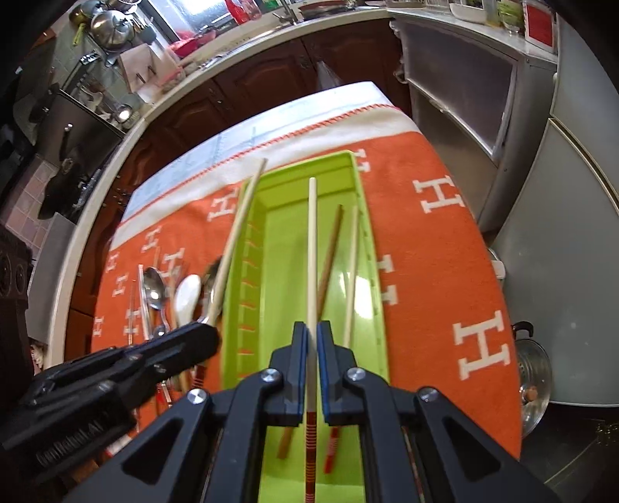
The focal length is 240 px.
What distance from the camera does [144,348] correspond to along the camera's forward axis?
8.6 cm

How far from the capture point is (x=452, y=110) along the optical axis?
1.674 ft

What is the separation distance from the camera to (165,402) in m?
0.21

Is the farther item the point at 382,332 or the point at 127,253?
the point at 127,253

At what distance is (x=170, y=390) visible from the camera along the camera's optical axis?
0.705ft

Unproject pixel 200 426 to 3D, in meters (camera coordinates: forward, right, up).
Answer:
(0.054, -0.034, -0.049)

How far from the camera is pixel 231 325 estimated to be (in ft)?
0.58

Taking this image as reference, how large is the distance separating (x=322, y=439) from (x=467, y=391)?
0.12m

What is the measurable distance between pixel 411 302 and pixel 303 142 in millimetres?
260

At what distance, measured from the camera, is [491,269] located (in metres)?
0.16

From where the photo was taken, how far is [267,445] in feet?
0.53

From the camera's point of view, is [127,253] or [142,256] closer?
[142,256]

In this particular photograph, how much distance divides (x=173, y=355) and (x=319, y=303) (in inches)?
5.05

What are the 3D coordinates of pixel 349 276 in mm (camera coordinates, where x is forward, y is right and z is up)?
(197, 33, -9)

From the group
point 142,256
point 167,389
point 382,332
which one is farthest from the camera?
point 142,256

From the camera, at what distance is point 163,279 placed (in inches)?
11.13

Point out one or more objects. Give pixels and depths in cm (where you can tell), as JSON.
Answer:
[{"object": "matching chopstick", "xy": [311, 247], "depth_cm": 14.7}, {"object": "steel pot", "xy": [533, 367]}, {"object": "tray", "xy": [279, 271], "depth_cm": 22.8}]

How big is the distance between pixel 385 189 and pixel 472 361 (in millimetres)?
183
